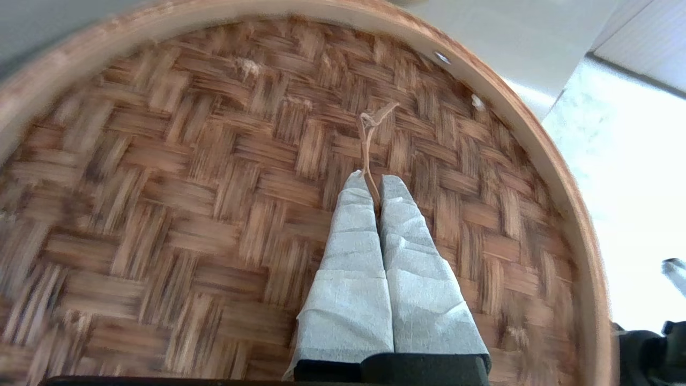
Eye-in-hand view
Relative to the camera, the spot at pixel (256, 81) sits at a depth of 6.4 inches.
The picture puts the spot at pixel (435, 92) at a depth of 7.2 inches.
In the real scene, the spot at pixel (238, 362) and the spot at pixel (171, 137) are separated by 3.6 inches, point to point.
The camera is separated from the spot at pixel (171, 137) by 5.6 inches.
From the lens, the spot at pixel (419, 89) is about 7.2 inches away.
